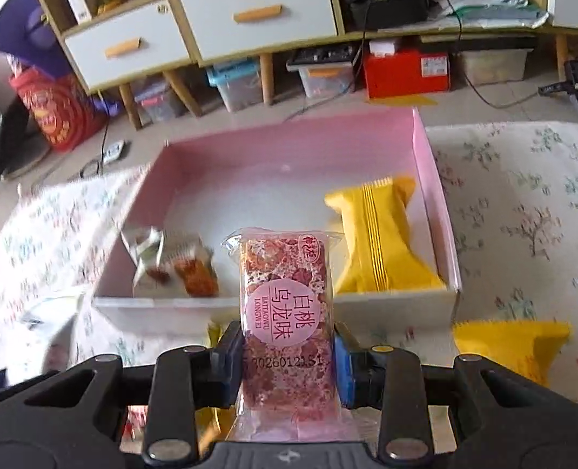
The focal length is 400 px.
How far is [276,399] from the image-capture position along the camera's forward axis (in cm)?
11.9

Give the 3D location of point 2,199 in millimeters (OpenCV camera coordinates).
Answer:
(-1049, -133, 1204)

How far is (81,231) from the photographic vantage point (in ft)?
1.306

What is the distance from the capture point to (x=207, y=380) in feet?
0.306

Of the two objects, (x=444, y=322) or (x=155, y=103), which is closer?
(x=444, y=322)

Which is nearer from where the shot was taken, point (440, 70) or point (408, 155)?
point (408, 155)

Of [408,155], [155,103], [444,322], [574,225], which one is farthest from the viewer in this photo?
[155,103]

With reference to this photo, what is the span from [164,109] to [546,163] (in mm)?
1080

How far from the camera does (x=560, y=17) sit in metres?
0.700

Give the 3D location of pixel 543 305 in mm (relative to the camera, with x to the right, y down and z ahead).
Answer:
(170, 47, 228)

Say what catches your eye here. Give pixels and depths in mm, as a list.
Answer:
- white-and-orange packet (172, 261): 264 mm
- pink box (431, 175): 276 mm
- pink peach-oolong snack bar (286, 304): 127 mm
- yellow packet (375, 245): 236 mm

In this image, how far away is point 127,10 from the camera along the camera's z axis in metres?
0.860

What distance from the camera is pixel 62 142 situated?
4.041 feet

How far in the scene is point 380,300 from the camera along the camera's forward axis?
8.49 inches

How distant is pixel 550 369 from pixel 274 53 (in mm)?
1032

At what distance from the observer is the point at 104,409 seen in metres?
0.069

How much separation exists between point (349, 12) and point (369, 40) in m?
0.102

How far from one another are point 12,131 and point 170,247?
56.08 inches
